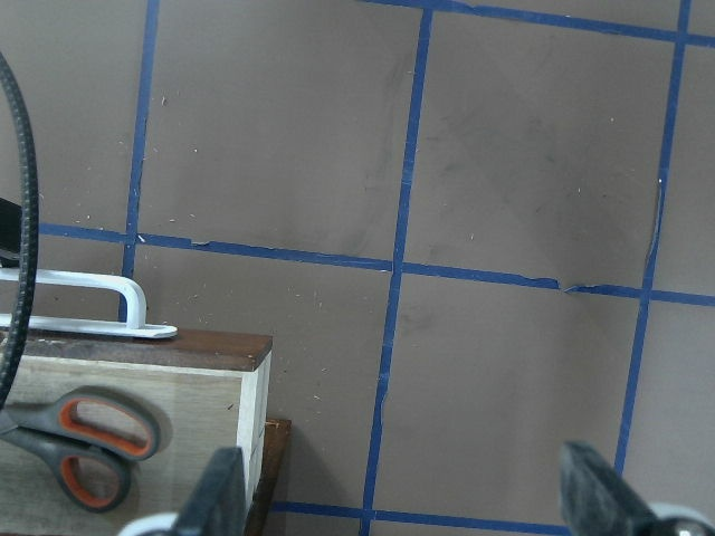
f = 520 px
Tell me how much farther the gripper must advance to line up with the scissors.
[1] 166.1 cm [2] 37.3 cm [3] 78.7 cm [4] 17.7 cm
4
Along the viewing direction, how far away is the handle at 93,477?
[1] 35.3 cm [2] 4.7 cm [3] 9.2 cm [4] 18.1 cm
1
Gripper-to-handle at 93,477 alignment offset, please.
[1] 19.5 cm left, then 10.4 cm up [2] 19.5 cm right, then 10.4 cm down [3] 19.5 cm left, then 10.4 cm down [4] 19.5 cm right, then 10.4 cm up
3
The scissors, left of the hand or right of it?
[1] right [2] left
2
